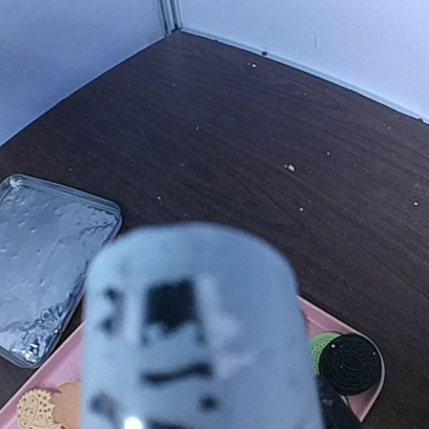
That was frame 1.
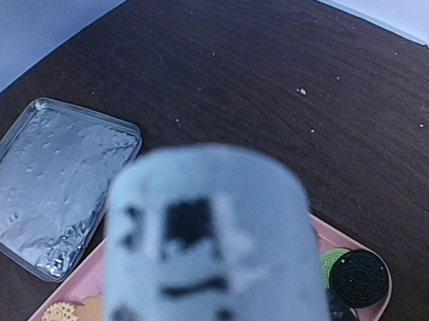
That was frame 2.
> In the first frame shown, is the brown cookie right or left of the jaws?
left
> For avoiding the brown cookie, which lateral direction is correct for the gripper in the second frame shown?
right
